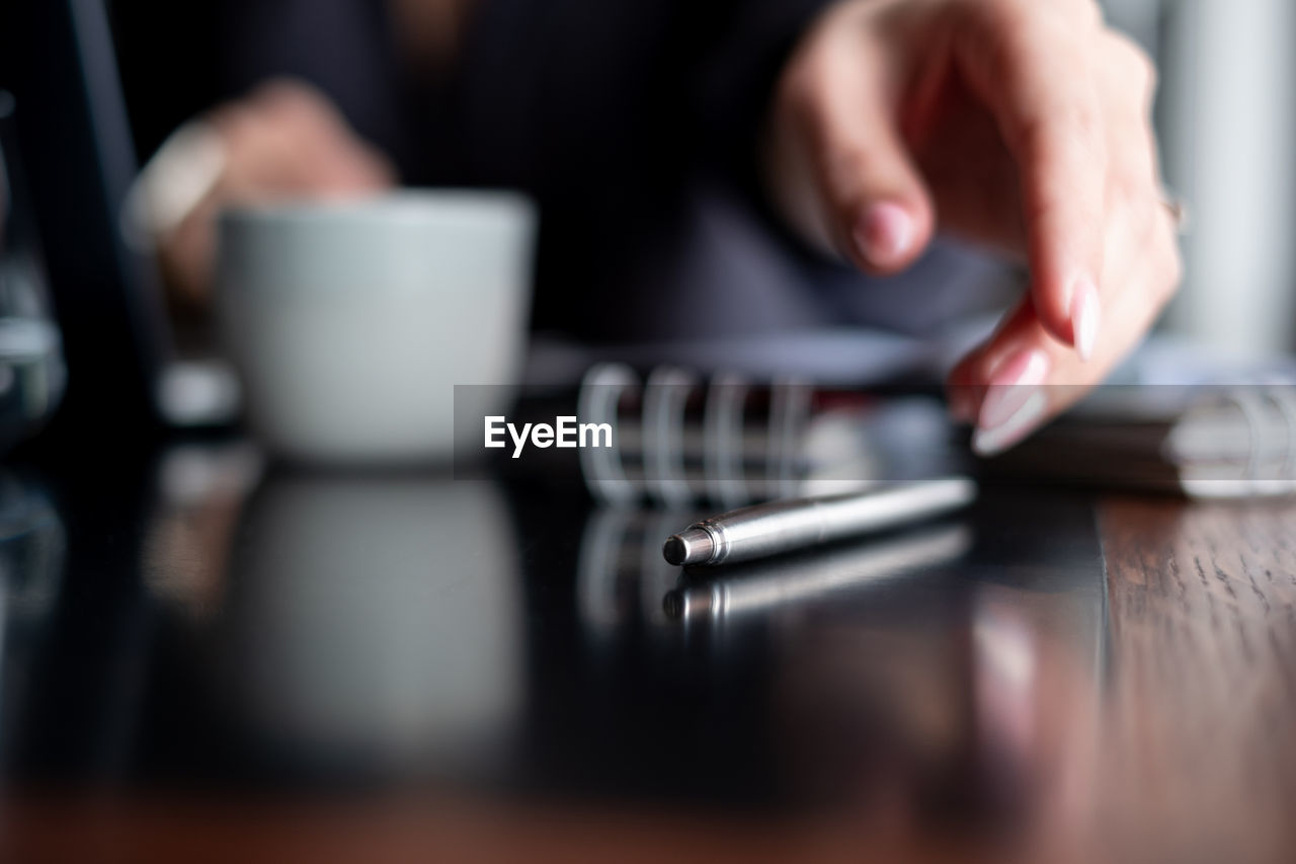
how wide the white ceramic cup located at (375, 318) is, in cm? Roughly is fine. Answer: 9 cm.
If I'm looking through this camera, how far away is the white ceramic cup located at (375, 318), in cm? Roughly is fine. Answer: 47 cm.
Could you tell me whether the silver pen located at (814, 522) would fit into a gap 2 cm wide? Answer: Yes.
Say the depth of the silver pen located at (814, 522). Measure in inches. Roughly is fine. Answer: 14 in.
